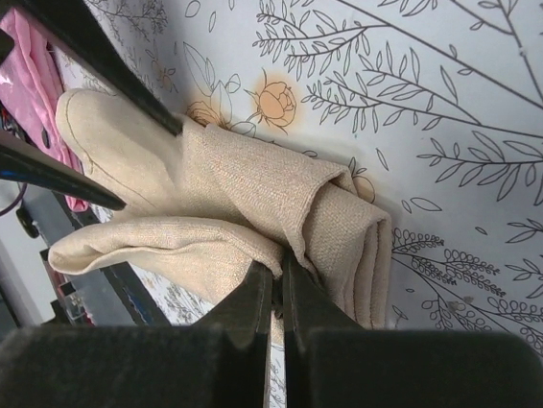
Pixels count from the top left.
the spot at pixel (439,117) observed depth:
9.4 centimetres
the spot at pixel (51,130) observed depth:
37.6 centimetres
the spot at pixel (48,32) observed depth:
13.3 centimetres
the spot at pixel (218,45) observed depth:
14.9 centimetres
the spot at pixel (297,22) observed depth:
11.6 centimetres
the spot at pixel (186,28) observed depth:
16.0 centimetres
